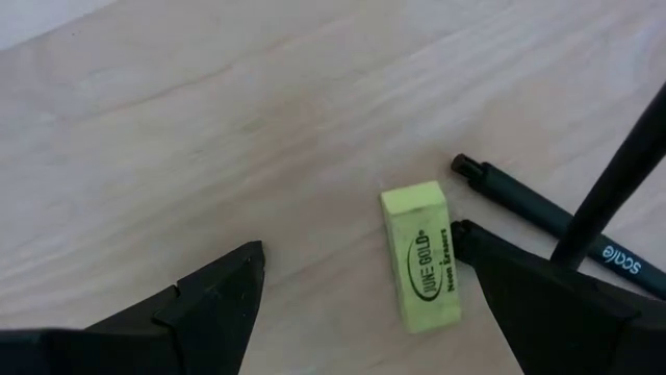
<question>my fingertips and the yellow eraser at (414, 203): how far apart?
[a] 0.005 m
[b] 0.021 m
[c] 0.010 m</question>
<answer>[b] 0.021 m</answer>
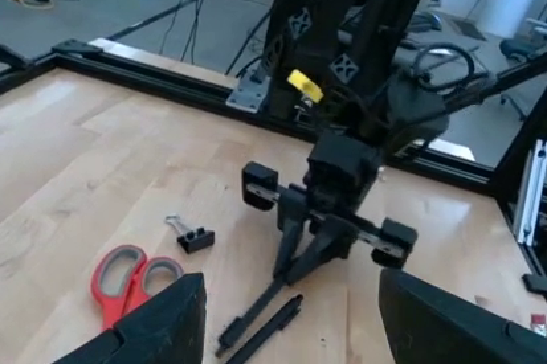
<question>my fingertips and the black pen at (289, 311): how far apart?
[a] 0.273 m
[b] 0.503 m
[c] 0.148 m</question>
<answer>[a] 0.273 m</answer>
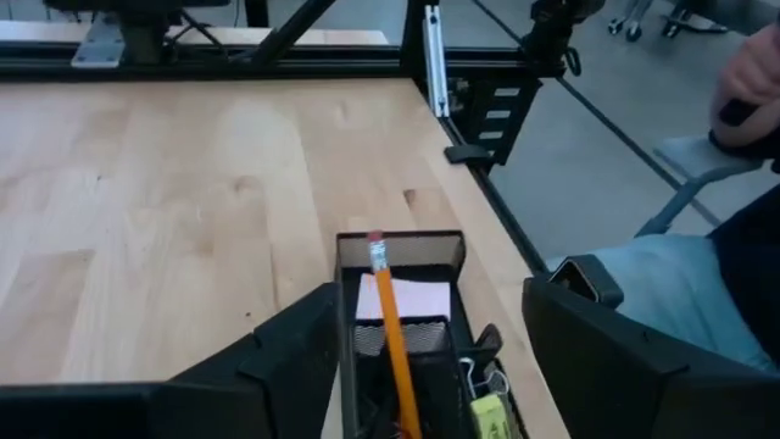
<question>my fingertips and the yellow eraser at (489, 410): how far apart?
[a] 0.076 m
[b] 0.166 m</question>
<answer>[b] 0.166 m</answer>
